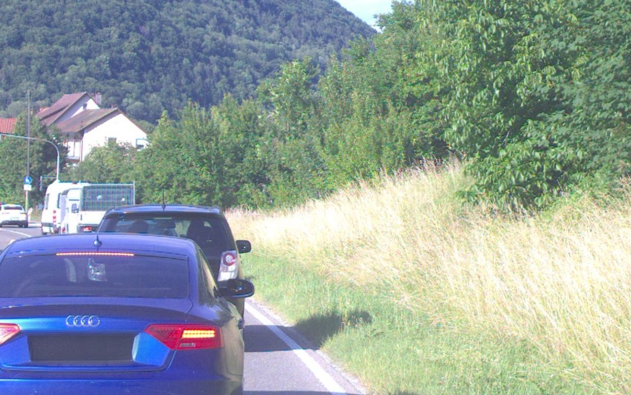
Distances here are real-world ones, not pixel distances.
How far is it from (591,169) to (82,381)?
85.1 feet

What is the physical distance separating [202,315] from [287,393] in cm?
572

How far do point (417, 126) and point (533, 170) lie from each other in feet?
73.6

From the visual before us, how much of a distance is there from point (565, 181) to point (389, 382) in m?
21.0

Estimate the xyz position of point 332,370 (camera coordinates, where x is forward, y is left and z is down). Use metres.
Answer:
(18.64, -0.17, 1.68)

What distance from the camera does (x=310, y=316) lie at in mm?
26290

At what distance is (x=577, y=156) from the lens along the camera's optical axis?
34877 mm

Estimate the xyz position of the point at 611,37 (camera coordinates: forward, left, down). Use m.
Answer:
(29.07, -4.51, -2.42)

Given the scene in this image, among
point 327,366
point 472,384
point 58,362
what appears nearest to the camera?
point 58,362

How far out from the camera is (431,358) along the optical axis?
687 inches

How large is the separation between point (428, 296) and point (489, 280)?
6077 mm

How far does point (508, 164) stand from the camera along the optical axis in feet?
117

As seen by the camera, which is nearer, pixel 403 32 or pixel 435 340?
pixel 435 340

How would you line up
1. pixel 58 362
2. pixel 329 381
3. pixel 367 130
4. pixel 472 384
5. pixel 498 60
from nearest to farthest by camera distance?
pixel 58 362 < pixel 472 384 < pixel 329 381 < pixel 498 60 < pixel 367 130

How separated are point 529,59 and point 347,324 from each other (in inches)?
549

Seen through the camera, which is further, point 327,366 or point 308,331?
point 308,331

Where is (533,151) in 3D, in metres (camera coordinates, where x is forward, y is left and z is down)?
(35.25, -4.03, -0.84)

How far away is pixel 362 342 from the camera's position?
20421 mm

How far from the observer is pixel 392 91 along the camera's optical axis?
65.7m

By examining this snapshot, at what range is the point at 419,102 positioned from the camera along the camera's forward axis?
65584 millimetres

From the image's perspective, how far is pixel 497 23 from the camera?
111ft

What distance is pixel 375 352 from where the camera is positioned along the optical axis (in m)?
18.7

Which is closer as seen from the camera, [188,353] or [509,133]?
[188,353]
